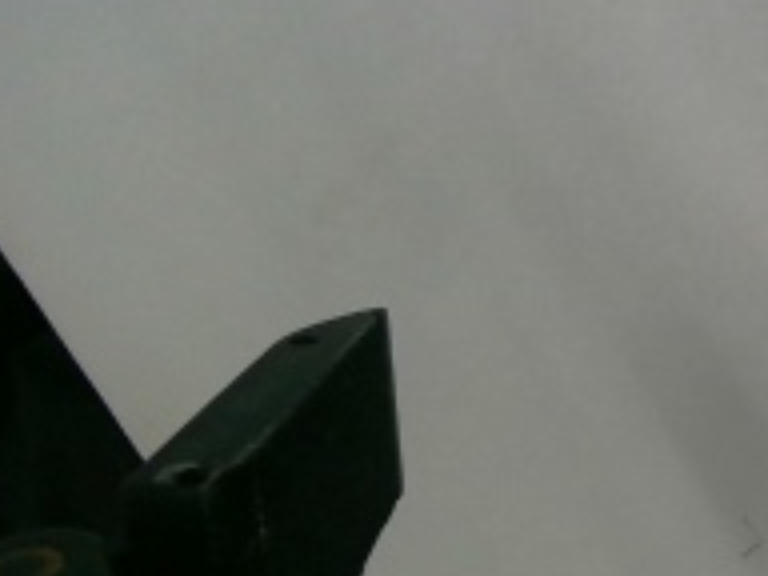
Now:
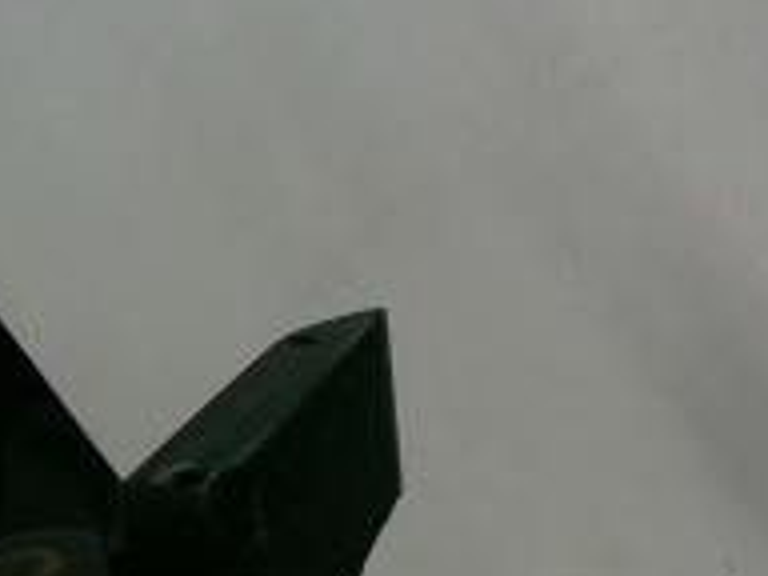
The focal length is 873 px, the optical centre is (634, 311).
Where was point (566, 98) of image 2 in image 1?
[591, 18]
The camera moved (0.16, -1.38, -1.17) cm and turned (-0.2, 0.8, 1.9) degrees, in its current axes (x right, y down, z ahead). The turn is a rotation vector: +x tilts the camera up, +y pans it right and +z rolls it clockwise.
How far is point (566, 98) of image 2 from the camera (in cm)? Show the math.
Match in image 1: (591, 18)
Lens distortion: small
With the camera's turn undone = (591, 18) rotated by (0.2, -0.8, -1.9) degrees = (569, 16)
Disparity in y = 16 − 98 = -82 px
Pixels from centre = 16 − 311 = -295 px
Depth = (focal length × move down − pixels from centre × move ahead) ÷ disparity = (873 × (-1.38) − (-295) × (-1.17)) ÷ (-82) = (-1204.74 − 345.15) ÷ (-82) = -1549.89 ÷ (-82) = 18.9 cm
